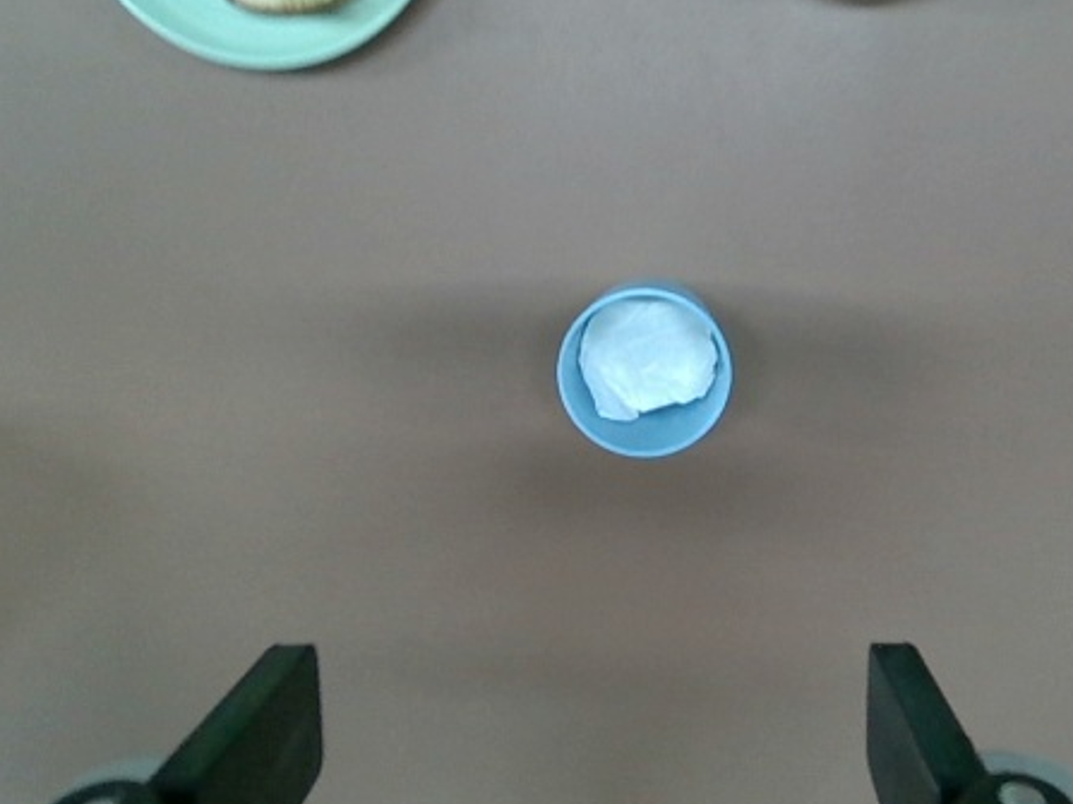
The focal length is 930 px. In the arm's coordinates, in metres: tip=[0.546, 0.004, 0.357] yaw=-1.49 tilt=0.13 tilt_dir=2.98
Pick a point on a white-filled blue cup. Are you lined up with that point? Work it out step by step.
White-filled blue cup: pixel (661, 433)
Going straight down, the gripper lands at: (654, 303)
Gap right in the image ≈ 0.002 m
Gap up in the image ≈ -0.064 m
Image right, in the arm's axes = (cos(yaw), sin(yaw)) = (cos(-1.49), sin(-1.49)) = (0.081, -0.997)
Image up, in the arm's axes = (-sin(yaw), cos(yaw)) = (0.997, 0.081)
Move = gap right * image right + gap up * image up = 0.002 * (0.081, -0.997) + (-0.064) * (0.997, 0.081) = (-0.064, -0.007) m
Target = tip + move = (0.546, 0.004) + (-0.064, -0.007) = (0.482, -0.003) m
Distance to move = sqrt((-0.064)^2 + (-0.007)^2) = 0.064 m
Lined up (within 0.02 m)? 0.064 >= 0.02, so no
